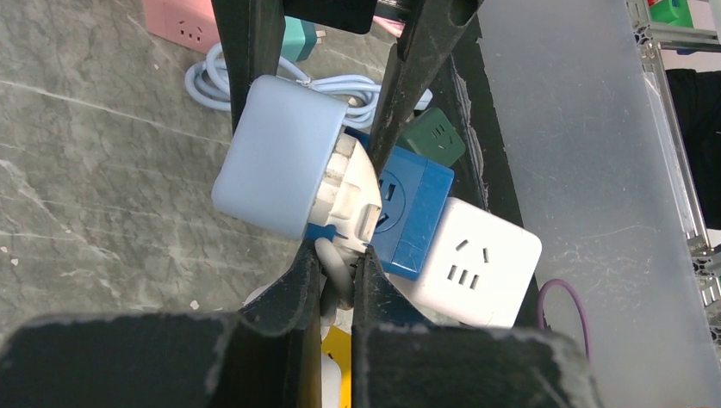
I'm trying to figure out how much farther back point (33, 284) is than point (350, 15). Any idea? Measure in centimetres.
10.1
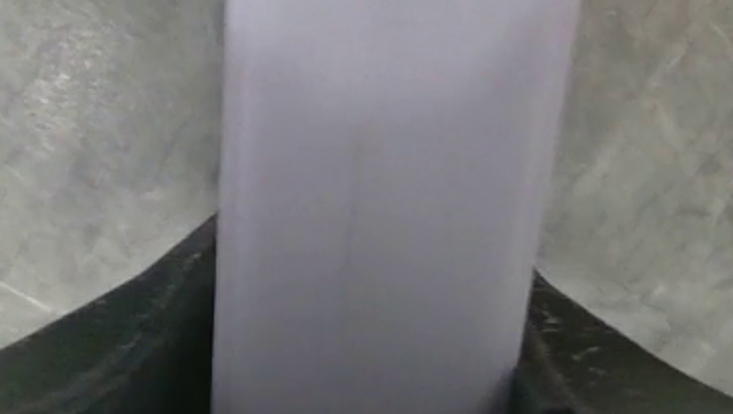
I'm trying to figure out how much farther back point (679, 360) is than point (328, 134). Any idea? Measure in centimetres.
11.2
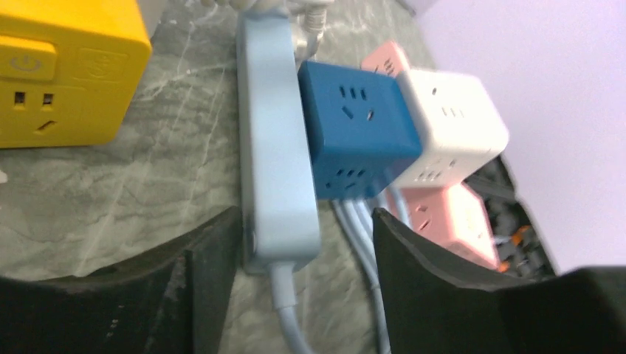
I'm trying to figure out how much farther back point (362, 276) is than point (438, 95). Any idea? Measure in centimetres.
3.2
